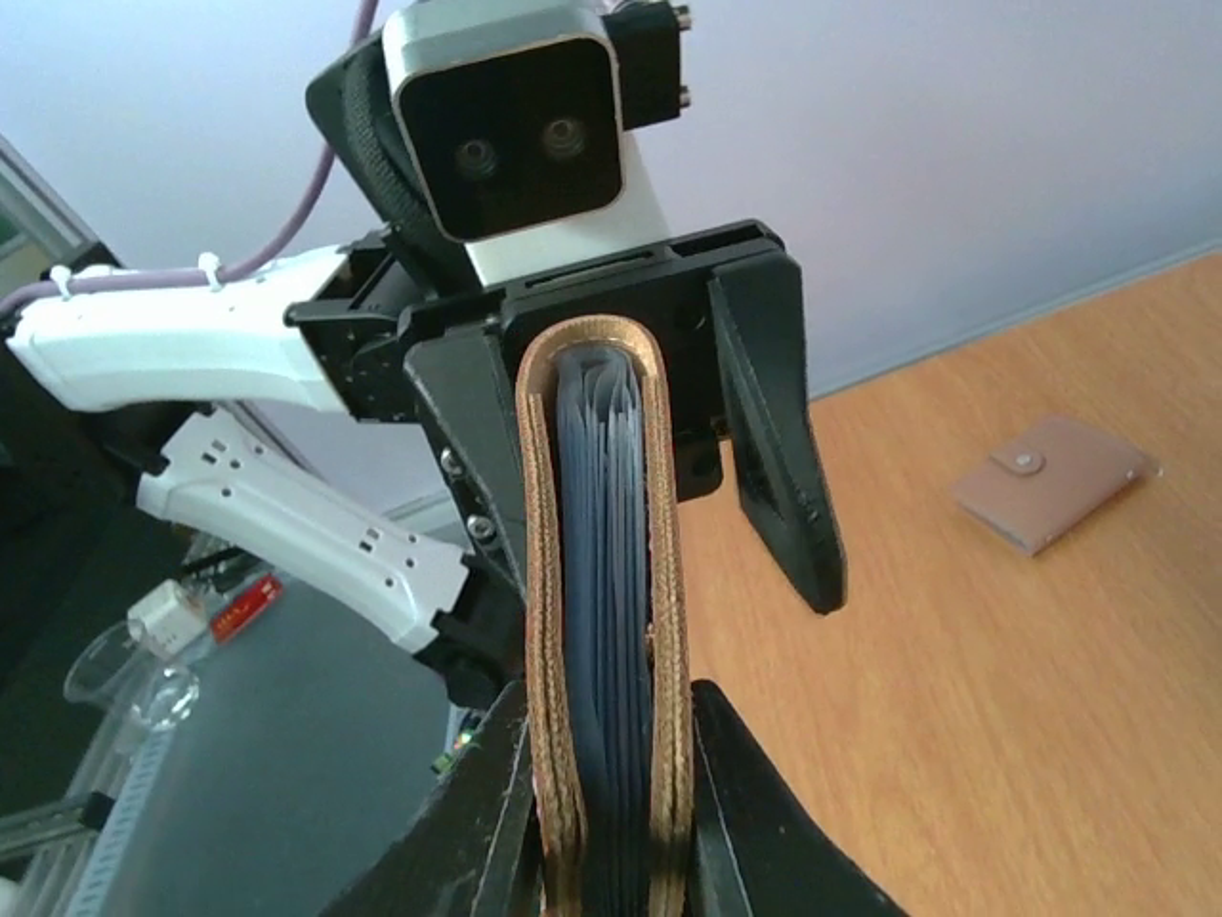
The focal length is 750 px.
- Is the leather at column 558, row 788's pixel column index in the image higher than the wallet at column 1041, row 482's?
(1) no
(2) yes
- (1)
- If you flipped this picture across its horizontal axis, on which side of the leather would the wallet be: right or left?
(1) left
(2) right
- (2)
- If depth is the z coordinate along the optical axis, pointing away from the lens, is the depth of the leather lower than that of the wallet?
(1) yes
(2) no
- (1)
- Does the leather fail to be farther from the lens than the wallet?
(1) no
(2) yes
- (2)
